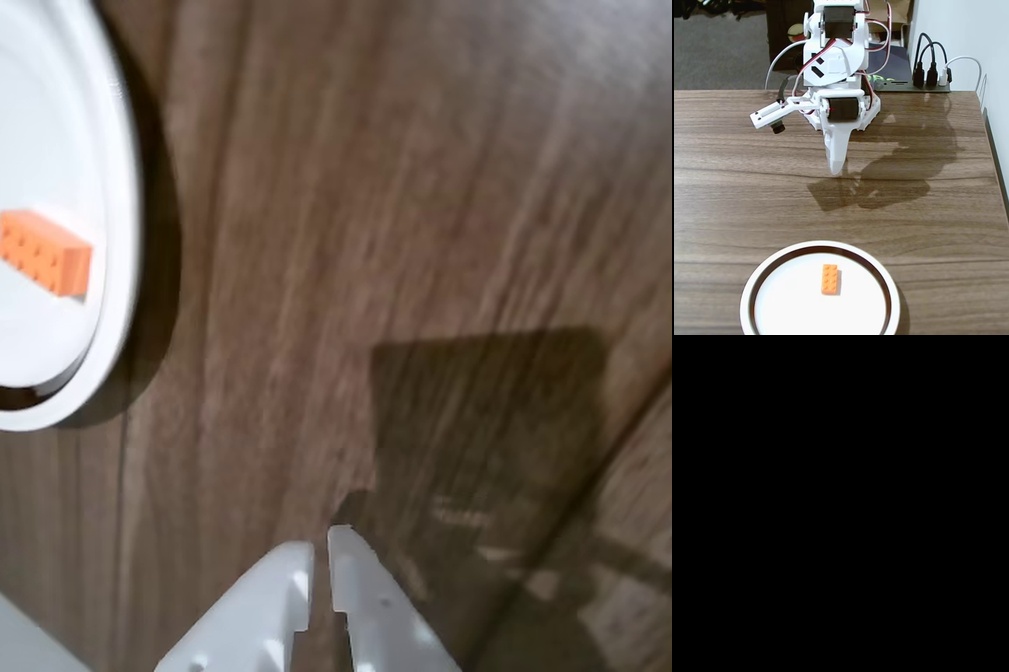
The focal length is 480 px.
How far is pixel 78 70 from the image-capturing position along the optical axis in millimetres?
142

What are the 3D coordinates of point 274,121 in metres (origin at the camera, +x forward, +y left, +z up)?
(0.139, 0.017, 0.060)

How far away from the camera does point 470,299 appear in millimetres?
129

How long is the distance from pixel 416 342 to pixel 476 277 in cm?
2.3

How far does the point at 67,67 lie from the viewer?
0.479ft

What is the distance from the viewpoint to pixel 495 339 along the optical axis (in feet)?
0.422

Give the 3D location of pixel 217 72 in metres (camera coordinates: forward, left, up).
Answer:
(0.142, 0.034, 0.076)

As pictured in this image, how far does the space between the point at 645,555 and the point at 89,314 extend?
0.591 feet

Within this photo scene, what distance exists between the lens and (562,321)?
0.122 metres

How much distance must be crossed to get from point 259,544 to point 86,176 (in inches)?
5.79

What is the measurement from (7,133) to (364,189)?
0.138 metres

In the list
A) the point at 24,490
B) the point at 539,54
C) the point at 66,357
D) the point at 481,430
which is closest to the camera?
the point at 539,54

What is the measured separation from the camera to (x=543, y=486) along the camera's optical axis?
0.434 feet

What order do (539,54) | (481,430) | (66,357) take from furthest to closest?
(66,357), (481,430), (539,54)

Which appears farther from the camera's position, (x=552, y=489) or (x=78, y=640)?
(x=78, y=640)

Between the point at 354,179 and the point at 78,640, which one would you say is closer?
the point at 354,179

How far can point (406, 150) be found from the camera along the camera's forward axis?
12.7cm

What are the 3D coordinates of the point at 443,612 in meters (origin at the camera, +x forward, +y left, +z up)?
(0.154, -0.033, -0.087)

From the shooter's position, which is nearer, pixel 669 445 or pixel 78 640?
pixel 669 445

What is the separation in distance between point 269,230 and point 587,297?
0.084m

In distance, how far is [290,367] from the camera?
15.5cm

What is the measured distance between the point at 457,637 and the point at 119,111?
183 mm

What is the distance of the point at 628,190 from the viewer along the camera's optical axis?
0.112m
